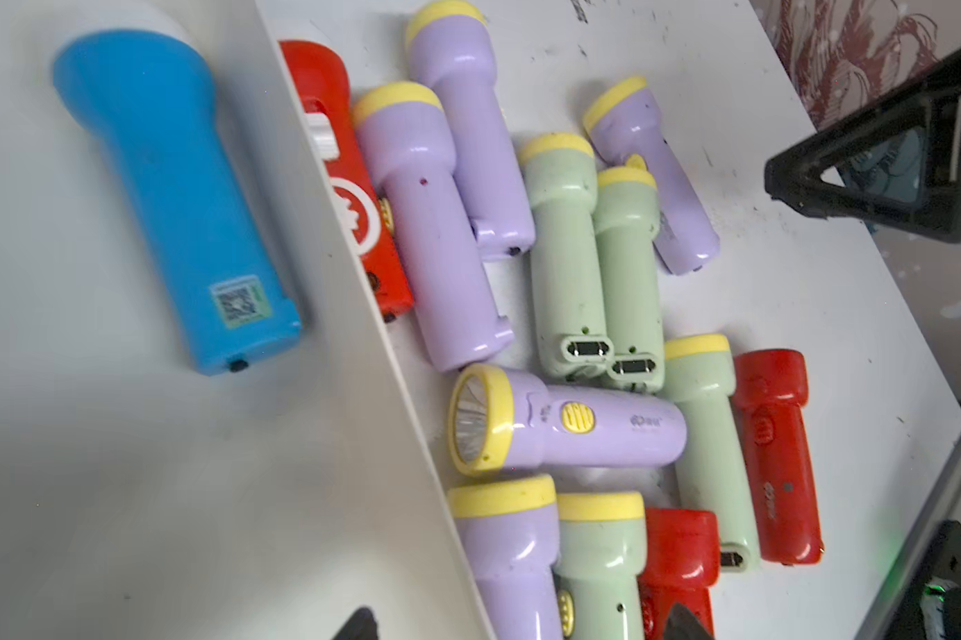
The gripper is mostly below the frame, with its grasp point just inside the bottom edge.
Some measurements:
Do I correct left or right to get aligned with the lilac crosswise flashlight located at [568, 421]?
Should be right.
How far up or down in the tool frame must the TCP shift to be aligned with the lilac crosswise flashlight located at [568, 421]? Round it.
It's 1 in down in the gripper's frame.
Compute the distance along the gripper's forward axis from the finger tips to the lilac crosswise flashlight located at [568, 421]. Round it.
Around 4 in forward.
